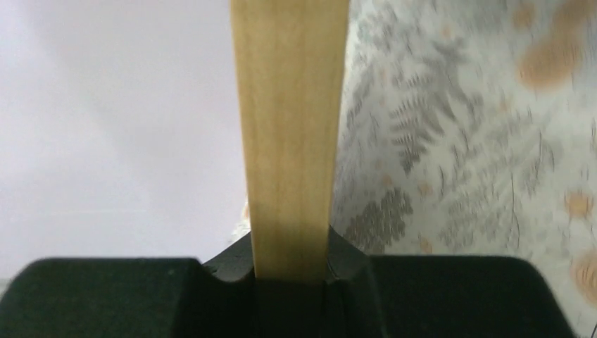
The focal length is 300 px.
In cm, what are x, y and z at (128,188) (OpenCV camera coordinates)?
(-38.1, 3.6, 66.7)

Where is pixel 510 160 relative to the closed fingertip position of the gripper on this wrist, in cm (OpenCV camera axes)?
(18.8, -2.9, 11.5)

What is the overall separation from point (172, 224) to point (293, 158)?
0.787 meters

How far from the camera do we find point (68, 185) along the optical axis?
2.011ft

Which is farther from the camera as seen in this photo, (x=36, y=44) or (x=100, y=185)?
(x=100, y=185)

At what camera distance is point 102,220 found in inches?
26.86

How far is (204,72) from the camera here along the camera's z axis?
60.2cm

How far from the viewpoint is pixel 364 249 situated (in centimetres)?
40.0

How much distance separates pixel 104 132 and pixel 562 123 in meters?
0.688

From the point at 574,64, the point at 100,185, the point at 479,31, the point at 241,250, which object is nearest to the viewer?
the point at 241,250

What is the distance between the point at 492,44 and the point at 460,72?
3.7 cm

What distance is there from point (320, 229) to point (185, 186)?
2.336 feet

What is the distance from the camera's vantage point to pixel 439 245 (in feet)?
1.016

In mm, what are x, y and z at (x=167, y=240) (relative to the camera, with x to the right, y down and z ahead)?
(-344, 176, 779)

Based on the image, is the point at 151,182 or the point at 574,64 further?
the point at 151,182

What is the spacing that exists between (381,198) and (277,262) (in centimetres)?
34.1

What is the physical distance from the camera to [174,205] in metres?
0.733

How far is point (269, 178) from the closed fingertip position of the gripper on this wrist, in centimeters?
9.6

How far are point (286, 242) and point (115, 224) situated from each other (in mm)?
774

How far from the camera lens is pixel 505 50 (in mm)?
283

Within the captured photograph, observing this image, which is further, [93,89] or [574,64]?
[93,89]

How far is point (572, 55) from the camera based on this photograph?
0.238 meters

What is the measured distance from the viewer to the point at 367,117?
43.6 centimetres

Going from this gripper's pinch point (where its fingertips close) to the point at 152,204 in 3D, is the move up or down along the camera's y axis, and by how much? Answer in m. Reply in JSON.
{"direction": "down", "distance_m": 0.057}

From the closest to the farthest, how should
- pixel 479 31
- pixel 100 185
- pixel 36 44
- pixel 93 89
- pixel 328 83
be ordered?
pixel 328 83, pixel 479 31, pixel 36 44, pixel 93 89, pixel 100 185

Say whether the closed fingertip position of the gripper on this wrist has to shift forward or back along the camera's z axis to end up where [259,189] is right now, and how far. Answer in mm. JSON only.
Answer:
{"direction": "back", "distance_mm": 93}

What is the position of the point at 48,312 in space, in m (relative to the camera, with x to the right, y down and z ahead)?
(-0.026, 0.015, 0.031)
